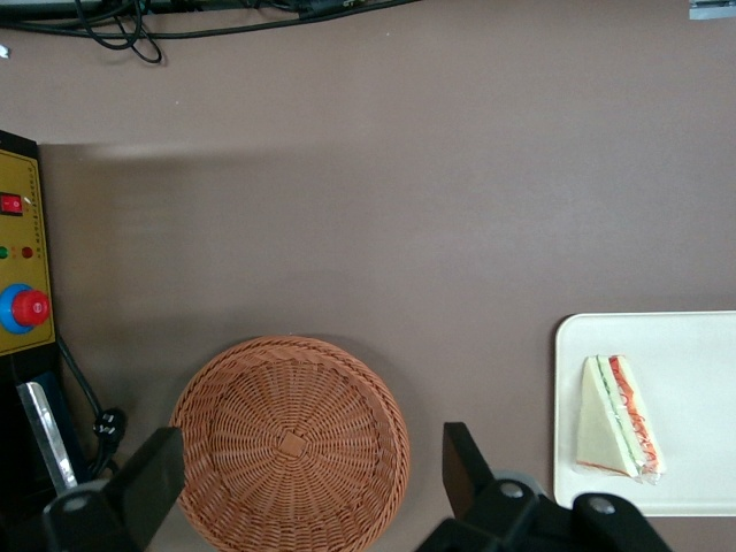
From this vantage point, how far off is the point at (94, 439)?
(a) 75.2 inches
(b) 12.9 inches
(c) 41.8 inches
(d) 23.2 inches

d

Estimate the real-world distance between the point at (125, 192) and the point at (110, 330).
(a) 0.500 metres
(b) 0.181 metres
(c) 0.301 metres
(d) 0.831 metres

b

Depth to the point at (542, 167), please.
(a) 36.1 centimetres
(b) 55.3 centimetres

b

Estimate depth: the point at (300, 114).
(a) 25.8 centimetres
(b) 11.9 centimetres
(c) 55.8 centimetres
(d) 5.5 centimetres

c

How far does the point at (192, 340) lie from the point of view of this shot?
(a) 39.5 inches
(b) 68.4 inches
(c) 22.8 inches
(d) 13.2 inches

c

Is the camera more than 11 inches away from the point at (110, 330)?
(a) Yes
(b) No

a

